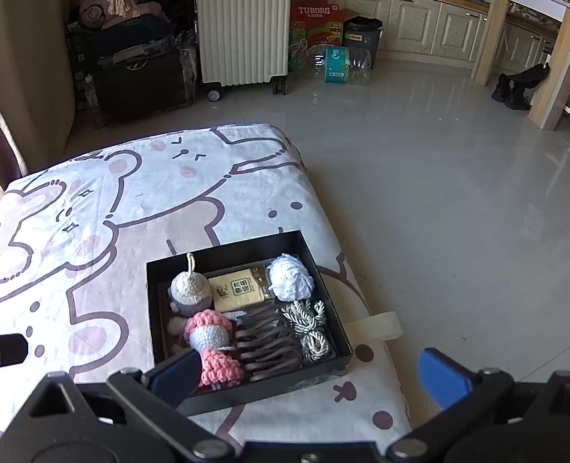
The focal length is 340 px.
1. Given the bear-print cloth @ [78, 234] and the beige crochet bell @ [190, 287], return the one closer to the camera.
The beige crochet bell
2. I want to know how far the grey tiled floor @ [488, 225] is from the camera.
801 millimetres
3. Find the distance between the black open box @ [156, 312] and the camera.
377 millimetres
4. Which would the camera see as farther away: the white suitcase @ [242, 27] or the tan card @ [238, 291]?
The white suitcase
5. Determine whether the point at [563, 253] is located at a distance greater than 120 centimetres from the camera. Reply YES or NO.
NO
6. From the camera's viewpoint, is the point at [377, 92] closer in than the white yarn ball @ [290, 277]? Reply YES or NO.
NO
